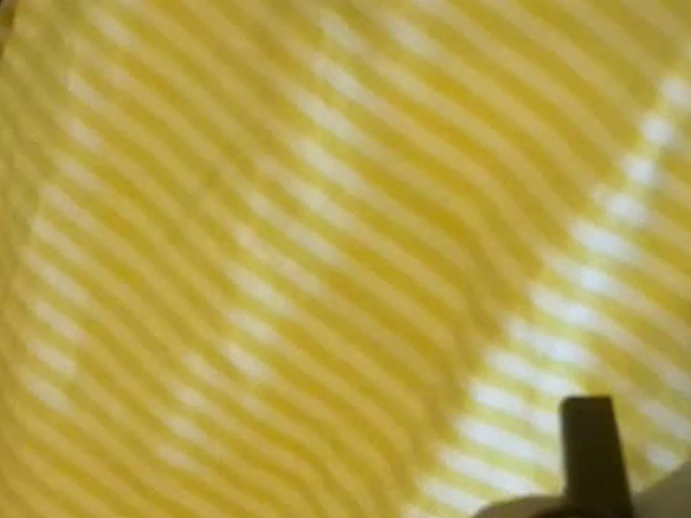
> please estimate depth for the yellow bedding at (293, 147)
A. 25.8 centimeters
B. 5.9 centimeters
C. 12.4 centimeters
A
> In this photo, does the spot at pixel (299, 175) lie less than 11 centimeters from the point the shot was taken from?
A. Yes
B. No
B
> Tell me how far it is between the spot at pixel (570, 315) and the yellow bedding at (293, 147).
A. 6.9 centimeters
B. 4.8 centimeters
A
